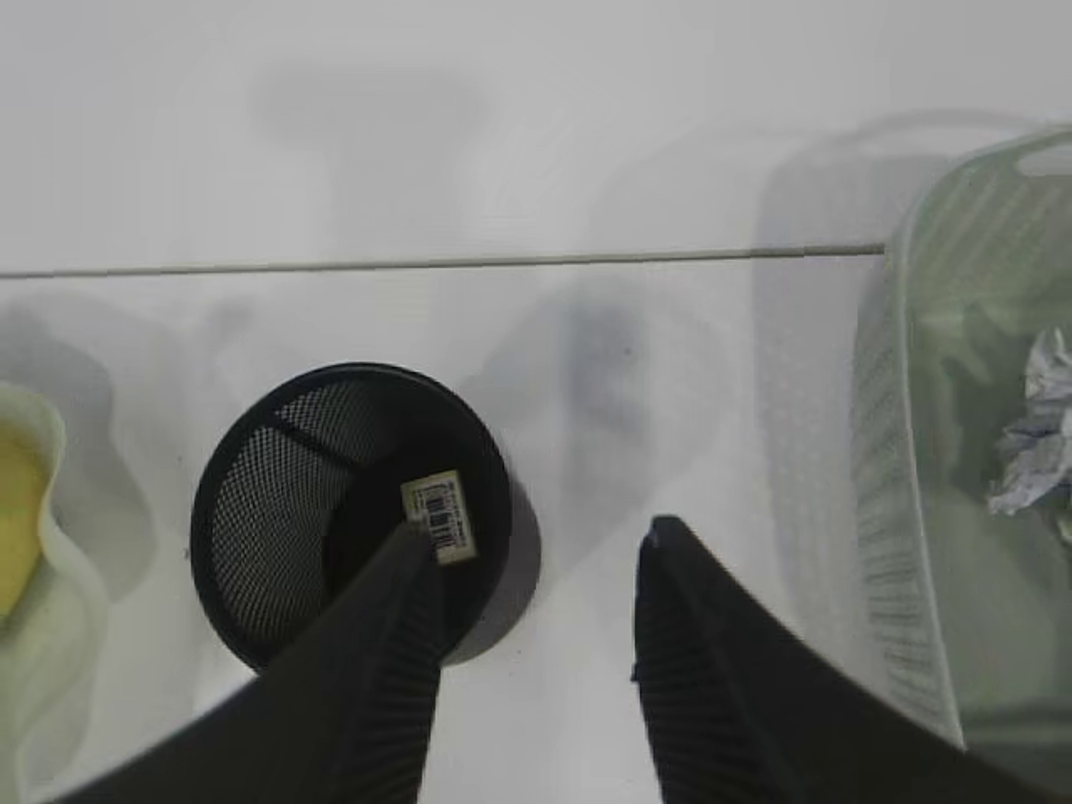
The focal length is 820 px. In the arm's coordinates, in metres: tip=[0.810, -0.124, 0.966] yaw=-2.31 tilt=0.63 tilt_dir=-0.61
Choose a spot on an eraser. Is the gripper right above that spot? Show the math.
Eraser: pixel (439, 511)
Where the gripper would land: (571, 538)
Gap right in the image: about -0.047 m
Gap up in the image: about 0.010 m
Image right, in the arm's axes = (cos(yaw), sin(yaw)) = (cos(-2.31), sin(-2.31)) = (-0.674, -0.739)
Image up, in the arm's axes = (-sin(yaw), cos(yaw)) = (0.739, -0.674)
Move = gap right * image right + gap up * image up = -0.047 * (-0.674, -0.739) + 0.010 * (0.739, -0.674) = (0.039, 0.028) m
New position = tip + move = (0.810, -0.124) + (0.039, 0.028) = (0.849, -0.096) m
Length of the move = sqrt(0.039^2 + 0.028^2) = 0.048 m
Lined up (within 0.02 m)? 0.048 >= 0.02, so no
